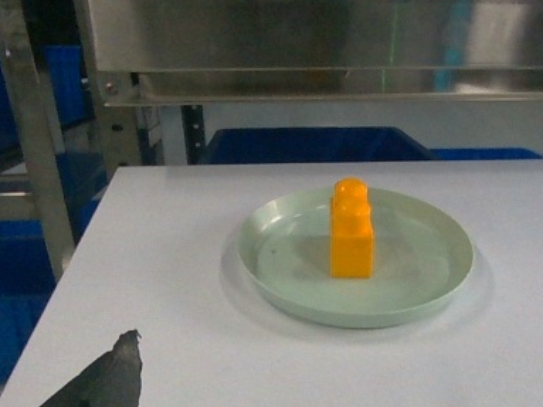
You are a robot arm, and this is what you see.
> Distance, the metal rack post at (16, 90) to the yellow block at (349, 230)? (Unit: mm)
460 mm
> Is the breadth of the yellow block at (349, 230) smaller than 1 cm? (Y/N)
N
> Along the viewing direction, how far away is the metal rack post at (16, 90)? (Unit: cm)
63.4 cm
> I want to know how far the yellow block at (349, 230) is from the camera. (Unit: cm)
39.4 cm
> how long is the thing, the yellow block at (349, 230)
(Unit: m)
0.074 m
